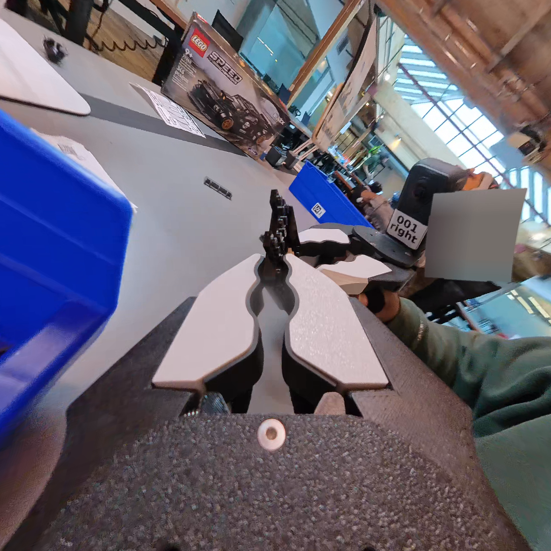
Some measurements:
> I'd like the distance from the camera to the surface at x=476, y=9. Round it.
Roughly 129 in.
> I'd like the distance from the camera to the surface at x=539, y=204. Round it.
Roughly 189 in.
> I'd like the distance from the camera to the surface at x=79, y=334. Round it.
Roughly 4 in.
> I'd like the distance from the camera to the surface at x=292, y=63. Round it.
Roughly 191 in.
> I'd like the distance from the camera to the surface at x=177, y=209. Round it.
Roughly 11 in.
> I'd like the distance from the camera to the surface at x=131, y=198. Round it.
Roughly 9 in.
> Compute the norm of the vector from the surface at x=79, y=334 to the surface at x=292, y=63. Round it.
approx 257 in
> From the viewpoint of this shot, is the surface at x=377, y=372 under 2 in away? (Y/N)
N
